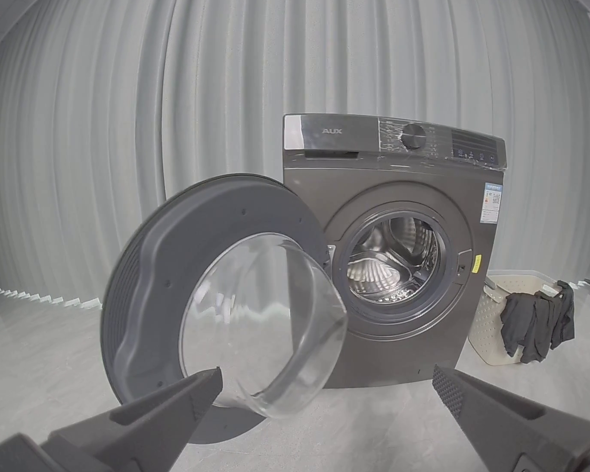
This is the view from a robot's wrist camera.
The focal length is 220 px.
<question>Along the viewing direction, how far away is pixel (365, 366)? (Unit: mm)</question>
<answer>629</answer>
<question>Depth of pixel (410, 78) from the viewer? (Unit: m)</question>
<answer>0.856</answer>
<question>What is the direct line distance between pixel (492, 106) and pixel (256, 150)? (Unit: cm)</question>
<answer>126.2</answer>
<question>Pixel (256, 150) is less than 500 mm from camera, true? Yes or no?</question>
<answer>no</answer>
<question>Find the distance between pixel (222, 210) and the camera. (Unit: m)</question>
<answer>0.272</answer>
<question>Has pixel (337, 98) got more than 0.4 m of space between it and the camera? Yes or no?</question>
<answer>yes</answer>
